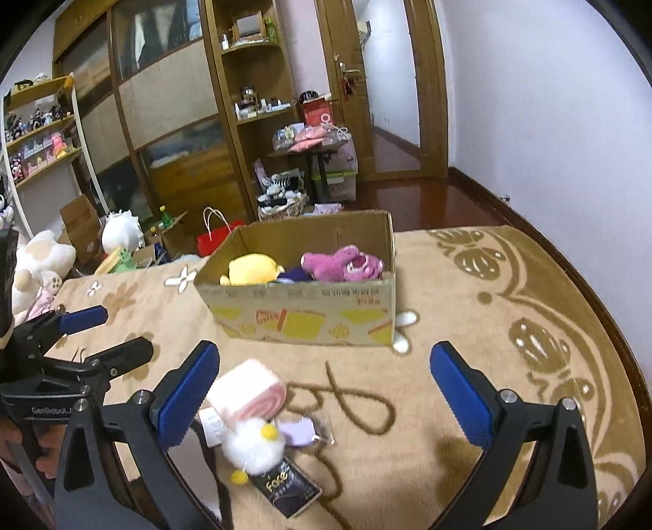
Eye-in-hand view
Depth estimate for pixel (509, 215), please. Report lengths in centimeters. 121.5 cm
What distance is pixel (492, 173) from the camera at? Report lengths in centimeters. 131.4 cm
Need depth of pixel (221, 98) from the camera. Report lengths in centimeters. 99.4 cm
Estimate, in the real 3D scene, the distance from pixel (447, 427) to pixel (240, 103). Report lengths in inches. 61.3 in
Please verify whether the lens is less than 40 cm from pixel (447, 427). yes
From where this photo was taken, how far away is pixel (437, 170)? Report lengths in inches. 74.1 in
